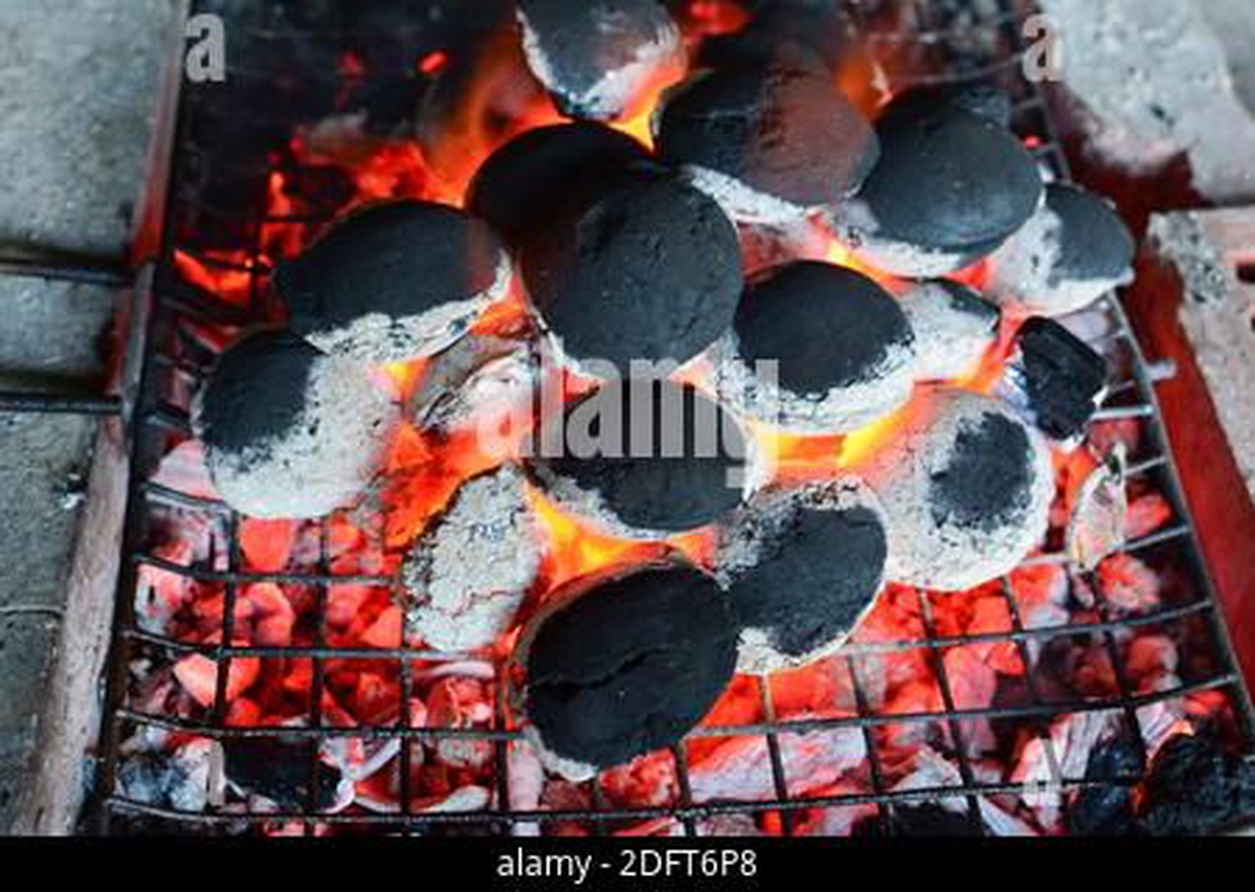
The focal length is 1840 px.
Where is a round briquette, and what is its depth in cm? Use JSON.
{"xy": [394, 282], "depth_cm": 42.1}
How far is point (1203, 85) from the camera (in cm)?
53.2
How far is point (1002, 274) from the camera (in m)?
0.479
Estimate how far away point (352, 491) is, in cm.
44.8
